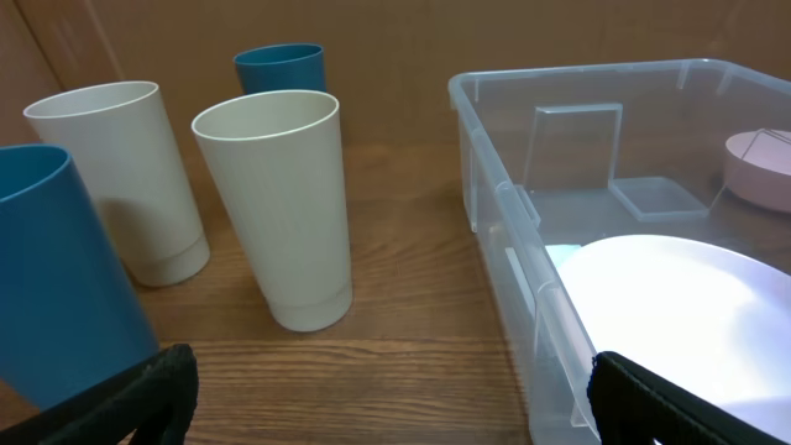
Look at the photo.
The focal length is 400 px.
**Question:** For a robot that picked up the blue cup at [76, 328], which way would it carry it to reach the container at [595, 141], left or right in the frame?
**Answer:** right

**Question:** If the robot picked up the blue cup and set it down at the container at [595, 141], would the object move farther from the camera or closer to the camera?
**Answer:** farther

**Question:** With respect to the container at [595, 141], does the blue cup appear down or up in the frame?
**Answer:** down

